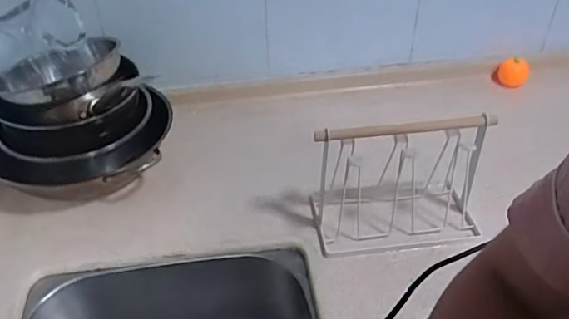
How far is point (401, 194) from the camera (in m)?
0.670
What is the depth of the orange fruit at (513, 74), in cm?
109.7
